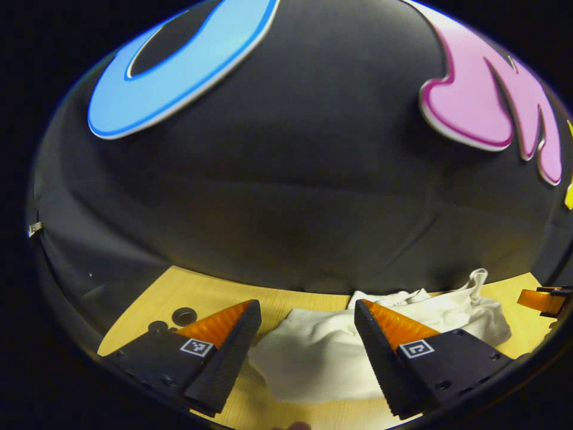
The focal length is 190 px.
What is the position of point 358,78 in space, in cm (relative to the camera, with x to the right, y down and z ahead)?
(4.8, -11.6, 9.9)

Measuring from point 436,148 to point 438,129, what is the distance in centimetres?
2.1

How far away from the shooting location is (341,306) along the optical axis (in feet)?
0.978

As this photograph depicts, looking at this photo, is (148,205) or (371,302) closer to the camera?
(371,302)

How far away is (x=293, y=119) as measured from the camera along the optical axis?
0.445 ft

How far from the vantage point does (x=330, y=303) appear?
0.308m

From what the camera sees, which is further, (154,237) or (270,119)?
(154,237)

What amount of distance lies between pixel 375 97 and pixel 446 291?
1.411 ft

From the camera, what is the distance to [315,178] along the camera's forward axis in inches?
6.55

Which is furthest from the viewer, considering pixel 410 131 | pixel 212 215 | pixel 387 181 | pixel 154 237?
pixel 154 237

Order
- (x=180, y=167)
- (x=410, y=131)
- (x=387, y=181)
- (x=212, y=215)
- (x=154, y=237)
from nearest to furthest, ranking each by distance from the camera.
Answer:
(x=410, y=131) → (x=387, y=181) → (x=180, y=167) → (x=212, y=215) → (x=154, y=237)

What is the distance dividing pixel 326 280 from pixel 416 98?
11.48 inches

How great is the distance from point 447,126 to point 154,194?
34.8 centimetres

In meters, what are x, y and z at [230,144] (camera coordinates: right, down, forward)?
(-0.054, -0.073, 0.161)

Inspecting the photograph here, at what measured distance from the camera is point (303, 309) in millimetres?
284

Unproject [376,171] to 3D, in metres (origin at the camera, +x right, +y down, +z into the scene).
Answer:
(0.077, -0.043, 0.149)

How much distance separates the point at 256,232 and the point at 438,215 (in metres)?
0.213

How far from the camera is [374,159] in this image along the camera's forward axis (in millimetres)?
142

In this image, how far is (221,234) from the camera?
0.824 feet

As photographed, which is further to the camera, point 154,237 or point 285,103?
point 154,237

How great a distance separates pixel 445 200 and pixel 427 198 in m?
0.025

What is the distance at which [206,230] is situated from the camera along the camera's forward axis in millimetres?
254

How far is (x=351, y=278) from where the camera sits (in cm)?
26.2
